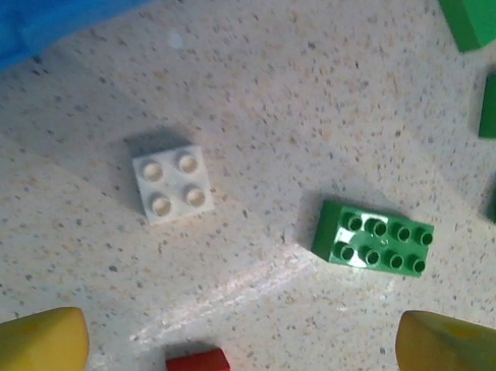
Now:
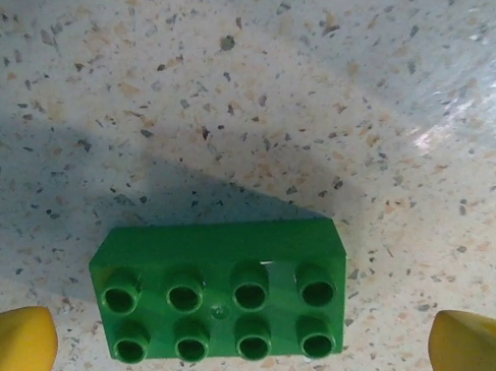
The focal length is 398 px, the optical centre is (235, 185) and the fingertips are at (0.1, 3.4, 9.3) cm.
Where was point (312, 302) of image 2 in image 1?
[423, 243]
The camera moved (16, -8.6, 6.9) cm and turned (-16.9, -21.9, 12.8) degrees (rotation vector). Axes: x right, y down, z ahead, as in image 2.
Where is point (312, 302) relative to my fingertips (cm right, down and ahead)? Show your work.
Match in image 1: (423, 243)
Lens distortion: small
Corrected for the turn = (423, 243) rotated by (16.9, 21.9, -12.8) degrees = (668, 43)
Shift in x = 668 - 312 = 356 px
Pixels from centre = 668 - 235 = 433 px
Depth = (focal length * move right - pixels from centre * move ahead) / shift = (398 * 16 - 433 * 6.9) / 356 = (6368 - 2987.7) / 356 = 3380.3 / 356 = 9.5 cm
Right of the camera = (x - centre x) * depth / focal length = (312 - 235) * 9.5 / 398 = 1.8 cm
Down from the camera = (y - centre y) * depth / focal length = (302 - 185) * 9.5 / 398 = 2.8 cm
Offset = (right, down, depth) - fingertips = (1.8, 2.8, 9.5) - (0.1, 3.4, 9.3) = (1.7, -0.6, 0.2) cm
Would the fingertips close on that exact spot? yes
